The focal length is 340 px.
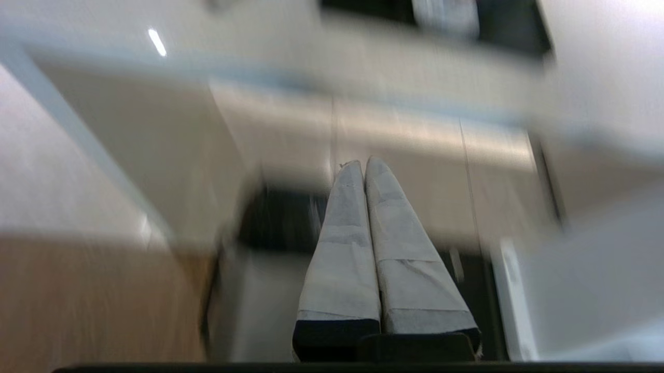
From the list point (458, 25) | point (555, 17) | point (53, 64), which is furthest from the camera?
point (555, 17)

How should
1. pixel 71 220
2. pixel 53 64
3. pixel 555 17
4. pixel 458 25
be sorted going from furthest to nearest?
pixel 71 220 > pixel 555 17 > pixel 458 25 > pixel 53 64

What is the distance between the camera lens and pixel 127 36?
36.3 cm

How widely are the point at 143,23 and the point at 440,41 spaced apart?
37.2 cm

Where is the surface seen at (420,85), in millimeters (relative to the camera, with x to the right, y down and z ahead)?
(110, -134, 431)

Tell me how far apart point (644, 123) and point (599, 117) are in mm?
77

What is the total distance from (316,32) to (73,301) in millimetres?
979

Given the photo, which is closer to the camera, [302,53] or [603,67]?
[302,53]

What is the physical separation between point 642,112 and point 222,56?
0.61m

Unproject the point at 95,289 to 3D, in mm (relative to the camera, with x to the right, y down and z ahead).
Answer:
(-661, 273, 932)

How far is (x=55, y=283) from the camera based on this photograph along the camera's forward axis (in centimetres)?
92.4

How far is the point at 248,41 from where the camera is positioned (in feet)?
1.30

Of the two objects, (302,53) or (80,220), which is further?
(80,220)

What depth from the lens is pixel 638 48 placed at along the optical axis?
1.885 feet

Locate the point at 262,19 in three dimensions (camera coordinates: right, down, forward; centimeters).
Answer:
(-8.7, -21.0, 41.4)

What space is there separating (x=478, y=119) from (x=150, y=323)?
97.3 cm

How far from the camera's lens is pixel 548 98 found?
1.580 feet

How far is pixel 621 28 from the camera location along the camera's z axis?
58.9 cm

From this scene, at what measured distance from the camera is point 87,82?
46.6 cm

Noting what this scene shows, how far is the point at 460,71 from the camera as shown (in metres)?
0.46

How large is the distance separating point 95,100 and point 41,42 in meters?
0.14

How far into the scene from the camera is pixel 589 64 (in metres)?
0.54

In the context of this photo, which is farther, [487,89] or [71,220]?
[71,220]
